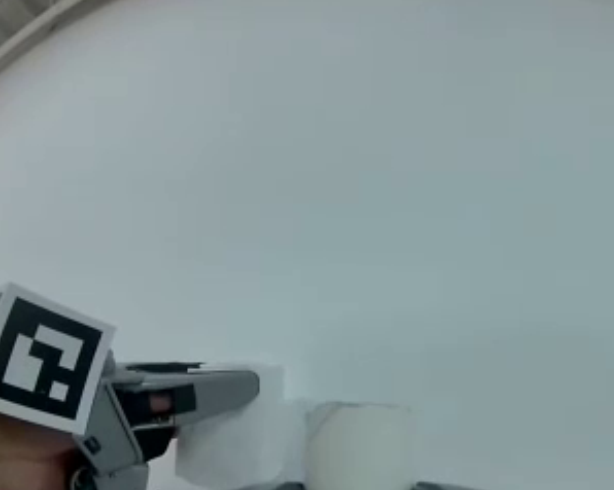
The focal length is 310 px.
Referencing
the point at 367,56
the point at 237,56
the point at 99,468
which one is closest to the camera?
the point at 99,468

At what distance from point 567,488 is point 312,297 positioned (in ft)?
1.208

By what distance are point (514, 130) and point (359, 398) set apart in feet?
1.352

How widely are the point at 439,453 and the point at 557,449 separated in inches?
5.43

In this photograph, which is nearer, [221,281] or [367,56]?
[221,281]

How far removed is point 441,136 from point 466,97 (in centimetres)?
9.3

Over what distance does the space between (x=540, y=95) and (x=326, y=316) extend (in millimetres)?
470

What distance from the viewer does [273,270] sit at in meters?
0.365

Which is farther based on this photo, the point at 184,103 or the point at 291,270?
the point at 184,103

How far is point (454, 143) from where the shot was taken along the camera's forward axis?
0.388 metres

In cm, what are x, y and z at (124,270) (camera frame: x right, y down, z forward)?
(-25.4, 2.6, 41.8)

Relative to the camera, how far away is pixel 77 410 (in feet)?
0.445

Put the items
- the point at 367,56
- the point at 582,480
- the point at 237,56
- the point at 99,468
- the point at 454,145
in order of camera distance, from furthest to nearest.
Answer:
the point at 237,56, the point at 367,56, the point at 454,145, the point at 582,480, the point at 99,468

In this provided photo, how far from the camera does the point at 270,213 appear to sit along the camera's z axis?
39.6cm

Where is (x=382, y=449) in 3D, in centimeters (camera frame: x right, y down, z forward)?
(2.3, 6.6, 8.4)

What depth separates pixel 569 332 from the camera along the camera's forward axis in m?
0.263

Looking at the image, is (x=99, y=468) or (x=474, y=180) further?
(x=474, y=180)

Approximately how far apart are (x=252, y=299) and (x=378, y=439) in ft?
0.931

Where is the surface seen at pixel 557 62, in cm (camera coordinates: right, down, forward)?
(41.3, -35.3, 42.9)

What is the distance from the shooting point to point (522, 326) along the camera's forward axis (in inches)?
10.97

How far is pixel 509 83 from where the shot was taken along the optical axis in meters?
0.420

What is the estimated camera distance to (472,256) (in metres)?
0.322

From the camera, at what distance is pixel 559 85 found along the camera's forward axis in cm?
40.7
